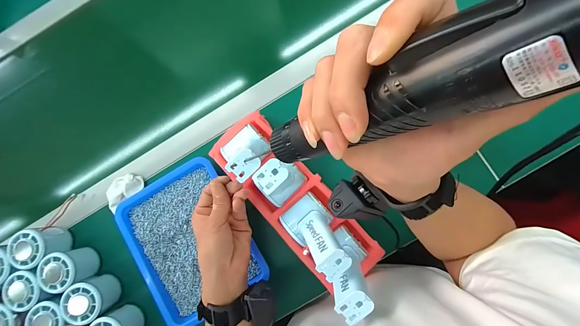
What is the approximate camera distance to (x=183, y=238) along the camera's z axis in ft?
1.458

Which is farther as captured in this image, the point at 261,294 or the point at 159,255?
the point at 159,255

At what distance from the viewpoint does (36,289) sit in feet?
1.338

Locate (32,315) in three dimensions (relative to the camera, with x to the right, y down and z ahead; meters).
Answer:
(-0.369, 0.218, 0.409)

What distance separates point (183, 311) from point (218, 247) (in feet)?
0.548

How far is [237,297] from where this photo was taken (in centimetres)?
36.1

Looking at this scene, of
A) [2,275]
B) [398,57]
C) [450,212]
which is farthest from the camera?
[2,275]

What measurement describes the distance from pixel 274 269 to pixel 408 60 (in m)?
0.393

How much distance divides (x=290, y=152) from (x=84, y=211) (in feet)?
1.451

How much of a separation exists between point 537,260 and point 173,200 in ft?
1.442

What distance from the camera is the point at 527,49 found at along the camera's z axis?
3.76 inches

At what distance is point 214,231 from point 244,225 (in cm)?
4.6

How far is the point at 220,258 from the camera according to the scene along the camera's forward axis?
34.9 cm

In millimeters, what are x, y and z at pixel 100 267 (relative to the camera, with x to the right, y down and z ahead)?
(-308, 170, 465)

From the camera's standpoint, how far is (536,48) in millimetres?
94

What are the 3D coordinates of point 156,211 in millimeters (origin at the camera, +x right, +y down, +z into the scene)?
(-209, 76, 445)

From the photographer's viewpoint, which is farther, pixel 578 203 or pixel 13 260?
pixel 578 203

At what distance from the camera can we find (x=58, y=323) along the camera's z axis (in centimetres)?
40.5

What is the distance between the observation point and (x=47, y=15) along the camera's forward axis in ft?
1.821

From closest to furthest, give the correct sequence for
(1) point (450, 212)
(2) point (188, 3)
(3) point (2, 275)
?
1. (1) point (450, 212)
2. (3) point (2, 275)
3. (2) point (188, 3)

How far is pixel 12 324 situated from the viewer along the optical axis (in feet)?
1.357

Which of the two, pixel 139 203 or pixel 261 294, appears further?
pixel 139 203

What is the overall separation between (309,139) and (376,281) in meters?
0.254
